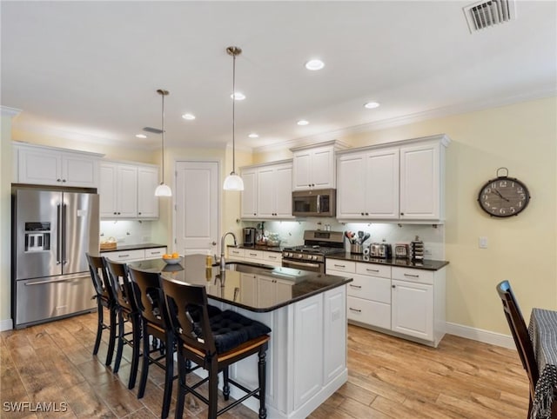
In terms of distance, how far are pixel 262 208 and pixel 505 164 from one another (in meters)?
3.54

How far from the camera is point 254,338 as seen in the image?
1.94 meters

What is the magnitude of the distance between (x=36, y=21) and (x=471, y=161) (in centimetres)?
430

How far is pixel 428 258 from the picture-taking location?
3783mm

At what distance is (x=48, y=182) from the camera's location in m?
4.14

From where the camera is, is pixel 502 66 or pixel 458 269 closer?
pixel 502 66

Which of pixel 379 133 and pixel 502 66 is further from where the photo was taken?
pixel 379 133

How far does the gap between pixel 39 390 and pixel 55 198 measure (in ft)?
8.09

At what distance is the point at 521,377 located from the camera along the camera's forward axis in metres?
2.66

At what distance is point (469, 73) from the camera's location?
109 inches

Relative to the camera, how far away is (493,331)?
11.1ft

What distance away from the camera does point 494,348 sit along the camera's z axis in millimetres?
3279

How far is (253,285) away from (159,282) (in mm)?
663

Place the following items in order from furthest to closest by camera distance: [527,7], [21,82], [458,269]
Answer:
[458,269] > [21,82] > [527,7]

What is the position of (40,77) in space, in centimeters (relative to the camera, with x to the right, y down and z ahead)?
(-231, -128, 287)

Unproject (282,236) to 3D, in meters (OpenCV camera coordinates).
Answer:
(0.07, 0.49, 5.46)

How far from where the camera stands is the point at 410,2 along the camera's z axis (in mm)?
1840

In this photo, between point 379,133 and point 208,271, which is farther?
point 379,133

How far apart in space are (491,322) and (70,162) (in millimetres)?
5904

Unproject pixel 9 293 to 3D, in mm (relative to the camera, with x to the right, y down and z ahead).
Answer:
(-3409, 1063, 3746)

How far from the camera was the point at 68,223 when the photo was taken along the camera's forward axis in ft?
13.4

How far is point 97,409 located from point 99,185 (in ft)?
11.2

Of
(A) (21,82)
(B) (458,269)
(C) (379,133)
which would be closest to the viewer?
(A) (21,82)
